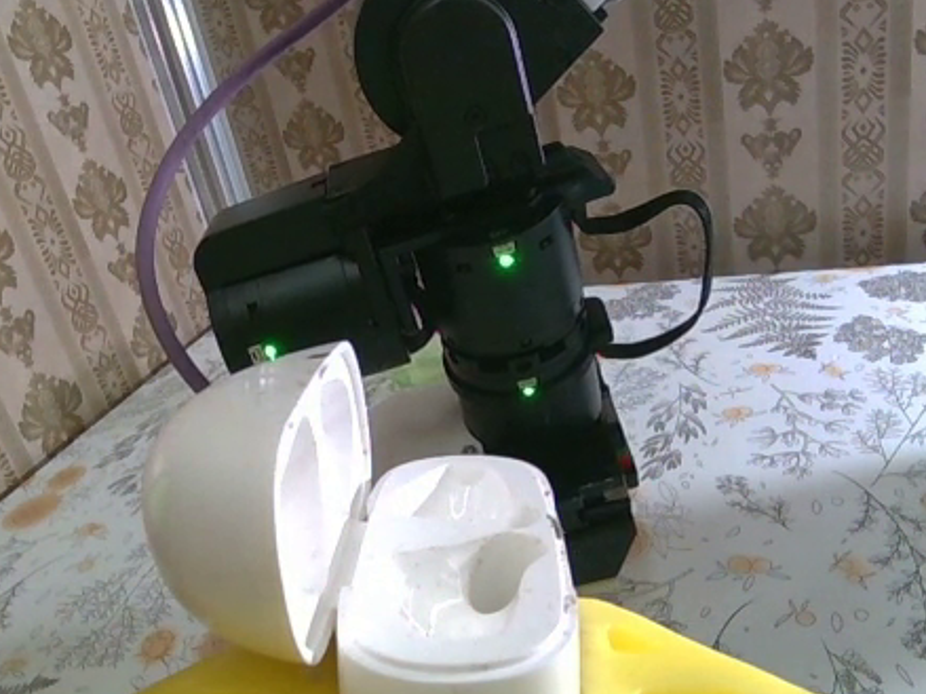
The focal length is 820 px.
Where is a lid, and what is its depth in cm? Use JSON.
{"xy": [256, 488], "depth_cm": 6.4}
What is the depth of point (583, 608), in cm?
8.4
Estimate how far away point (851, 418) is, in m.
0.478
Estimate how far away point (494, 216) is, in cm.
26.9
